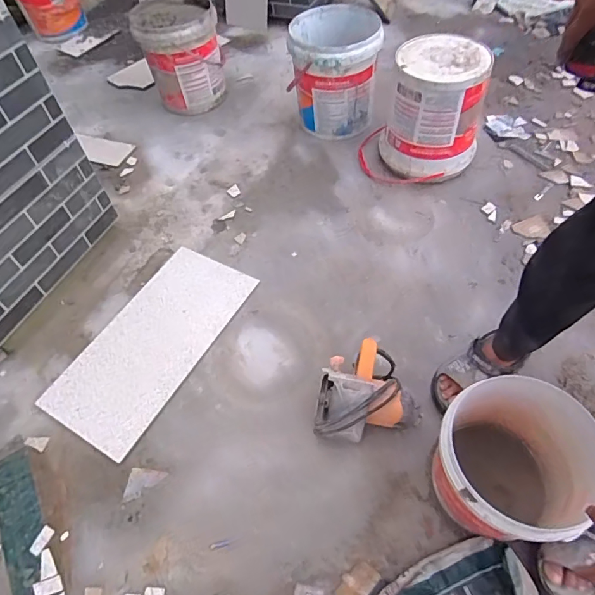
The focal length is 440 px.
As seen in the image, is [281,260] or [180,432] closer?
[180,432]

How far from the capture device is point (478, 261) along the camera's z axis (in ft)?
4.180

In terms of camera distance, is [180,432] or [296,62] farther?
[296,62]

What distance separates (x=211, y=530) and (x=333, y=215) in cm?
95.8

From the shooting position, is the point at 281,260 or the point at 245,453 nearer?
the point at 245,453

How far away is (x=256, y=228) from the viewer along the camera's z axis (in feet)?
4.733

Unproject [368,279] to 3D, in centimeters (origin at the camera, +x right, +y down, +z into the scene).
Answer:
(20.8, -5.3, 128.3)

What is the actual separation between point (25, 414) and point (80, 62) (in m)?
1.700

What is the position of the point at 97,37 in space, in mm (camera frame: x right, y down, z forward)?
(-952, -1235, 2091)

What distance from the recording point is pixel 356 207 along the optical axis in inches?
56.65

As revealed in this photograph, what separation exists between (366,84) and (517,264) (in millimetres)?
786

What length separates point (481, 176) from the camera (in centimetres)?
147.0

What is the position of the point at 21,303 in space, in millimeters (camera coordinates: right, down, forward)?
(-754, 16, 1200)

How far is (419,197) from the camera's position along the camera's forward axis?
56.90 inches

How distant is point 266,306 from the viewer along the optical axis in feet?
4.173

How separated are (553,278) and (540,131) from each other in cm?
101.5

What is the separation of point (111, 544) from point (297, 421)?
47.2 centimetres

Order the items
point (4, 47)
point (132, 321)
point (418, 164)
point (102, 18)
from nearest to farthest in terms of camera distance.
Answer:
point (4, 47) → point (132, 321) → point (418, 164) → point (102, 18)

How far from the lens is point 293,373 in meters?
1.137

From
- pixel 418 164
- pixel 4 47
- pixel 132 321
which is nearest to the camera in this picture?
pixel 4 47

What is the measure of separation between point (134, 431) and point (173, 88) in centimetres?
130.5

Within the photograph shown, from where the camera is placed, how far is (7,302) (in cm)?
115.7

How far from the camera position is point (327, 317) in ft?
4.025
